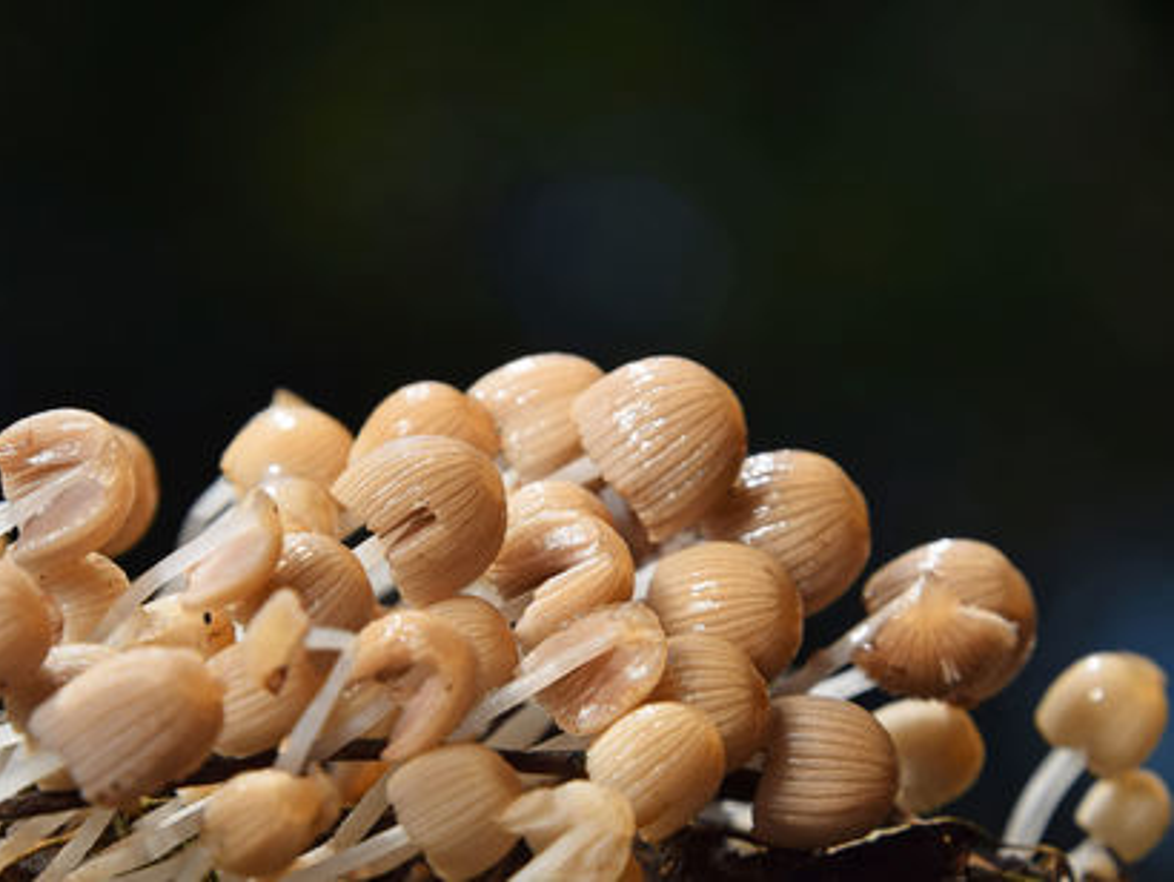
distance camera to the young mushroom at pixel 1089,731 = 15.0 centimeters
d(the mushroom stem at pixel 1043,797, the mushroom cap at pixel 662,439) = 4.2 centimeters
the mushroom cap at pixel 662,439 z distance from camera = 12.8 centimeters
the spot at 734,619 depth from viewpoint = 12.3 centimeters
nearest to cam (the spot at 691,442|the mushroom stem at pixel 1043,797) = The spot at 691,442
depth at the spot at 64,445 = 11.9 centimeters
measured distance the young mushroom at pixel 1089,731 to the spot at 95,574 = 6.5 centimeters
the spot at 95,574 camera distance = 12.2 centimeters
